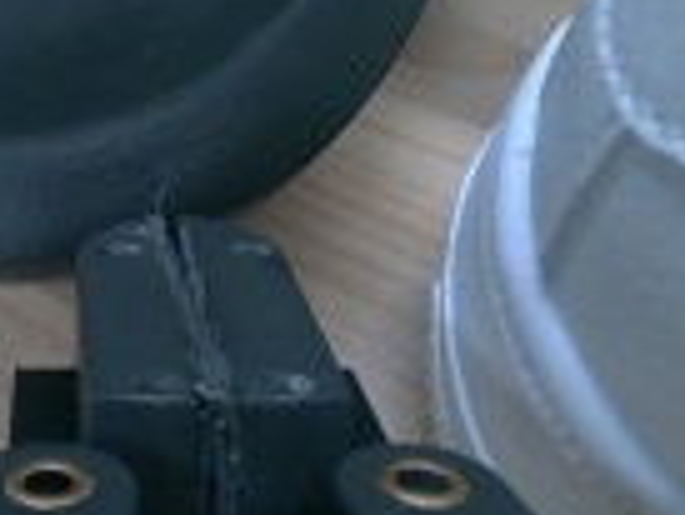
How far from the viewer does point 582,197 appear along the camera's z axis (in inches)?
3.67

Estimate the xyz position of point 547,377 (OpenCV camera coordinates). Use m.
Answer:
(0.017, 0.010, 0.100)

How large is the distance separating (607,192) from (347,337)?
60 millimetres

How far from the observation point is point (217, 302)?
0.287 feet

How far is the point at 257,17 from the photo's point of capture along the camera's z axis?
10.1cm

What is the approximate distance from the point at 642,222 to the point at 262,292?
28mm

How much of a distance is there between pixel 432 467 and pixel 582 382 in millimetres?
25

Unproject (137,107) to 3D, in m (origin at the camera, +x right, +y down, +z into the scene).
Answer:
(-0.018, -0.013, 0.094)

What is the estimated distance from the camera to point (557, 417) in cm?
10.0

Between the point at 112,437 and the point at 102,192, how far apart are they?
0.084ft

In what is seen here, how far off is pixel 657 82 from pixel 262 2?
0.037m

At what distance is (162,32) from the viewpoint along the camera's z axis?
0.330 feet

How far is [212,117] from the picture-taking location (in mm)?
96

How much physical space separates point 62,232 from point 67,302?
0.055m

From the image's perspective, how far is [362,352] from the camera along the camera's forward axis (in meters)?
0.144

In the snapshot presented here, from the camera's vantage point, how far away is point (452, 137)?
0.532 feet

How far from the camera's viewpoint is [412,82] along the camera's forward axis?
167mm

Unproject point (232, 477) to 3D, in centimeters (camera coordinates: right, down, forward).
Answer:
(-0.8, 1.6, 7.7)
